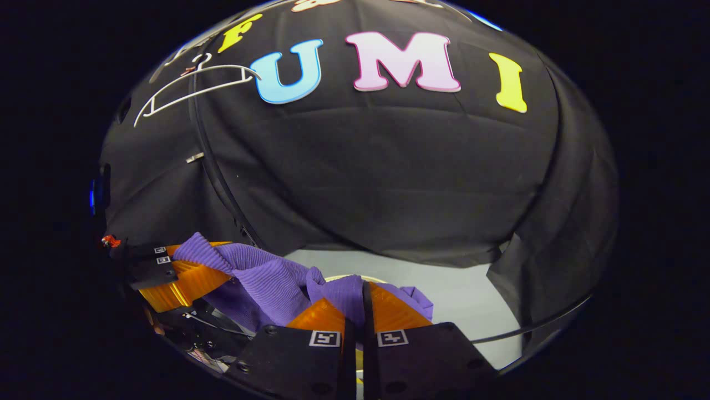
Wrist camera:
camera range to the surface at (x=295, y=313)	14 cm
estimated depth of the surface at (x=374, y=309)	9 cm
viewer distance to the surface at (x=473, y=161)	50 cm
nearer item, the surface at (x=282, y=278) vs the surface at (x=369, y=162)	the surface at (x=282, y=278)
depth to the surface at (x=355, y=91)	44 cm
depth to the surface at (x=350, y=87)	43 cm
